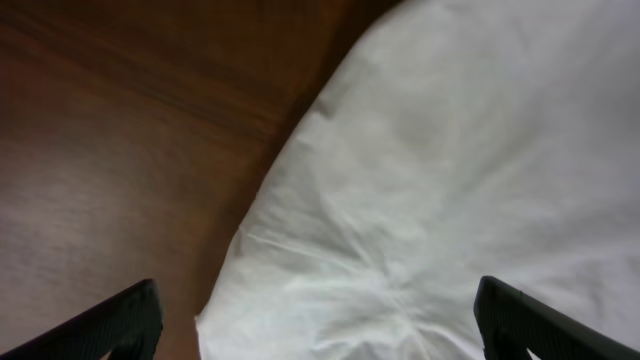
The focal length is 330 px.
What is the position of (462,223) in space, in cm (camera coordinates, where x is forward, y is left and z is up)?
(20.5, -9.0, -2.7)

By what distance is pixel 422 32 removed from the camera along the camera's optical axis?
0.177m

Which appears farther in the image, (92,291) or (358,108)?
(92,291)

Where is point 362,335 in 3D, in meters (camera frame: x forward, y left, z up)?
(0.229, -0.029, -0.109)

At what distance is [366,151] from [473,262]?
103mm

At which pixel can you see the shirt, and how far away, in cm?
(451, 180), 19.8 cm

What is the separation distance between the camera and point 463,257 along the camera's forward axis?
21.1 cm

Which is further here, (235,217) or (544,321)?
(235,217)

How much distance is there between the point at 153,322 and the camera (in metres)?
0.091

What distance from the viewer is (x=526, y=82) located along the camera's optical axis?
183 mm

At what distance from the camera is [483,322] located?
91 mm

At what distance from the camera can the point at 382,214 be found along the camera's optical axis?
0.671ft

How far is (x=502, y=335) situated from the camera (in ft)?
0.271

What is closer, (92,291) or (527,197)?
(527,197)

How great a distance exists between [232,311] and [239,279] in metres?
0.026

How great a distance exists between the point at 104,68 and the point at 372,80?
0.506 feet

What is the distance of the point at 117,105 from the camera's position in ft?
0.626

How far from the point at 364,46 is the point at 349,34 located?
0.011 meters
